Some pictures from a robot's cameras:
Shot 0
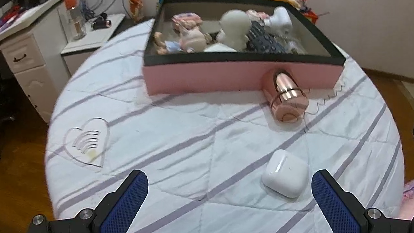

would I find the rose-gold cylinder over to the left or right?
Right

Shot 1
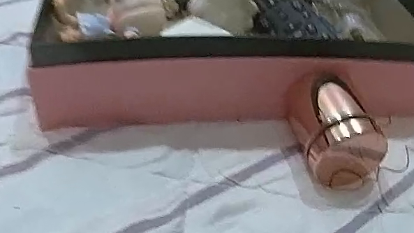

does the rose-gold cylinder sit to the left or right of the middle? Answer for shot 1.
Right

